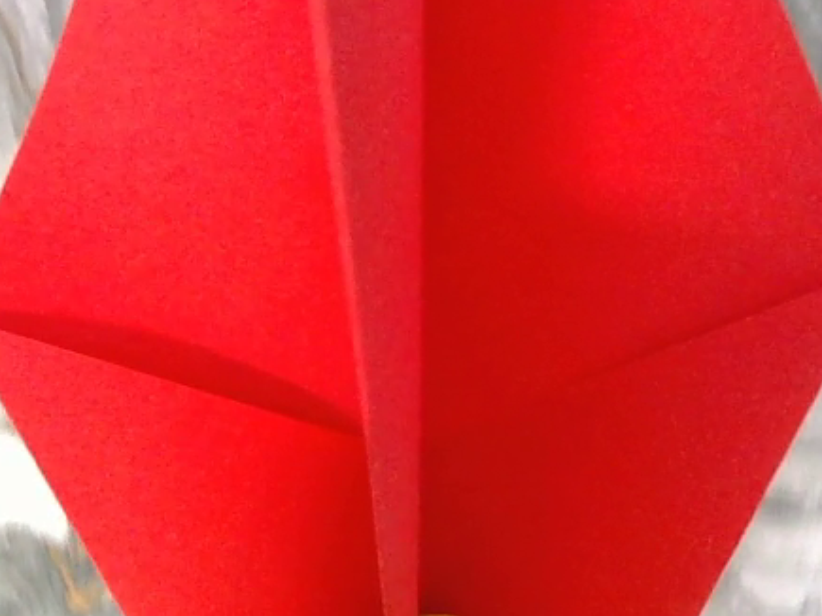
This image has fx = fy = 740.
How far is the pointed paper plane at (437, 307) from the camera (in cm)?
8.8
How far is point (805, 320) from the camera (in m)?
0.089
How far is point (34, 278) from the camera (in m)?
0.083
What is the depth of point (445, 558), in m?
0.089
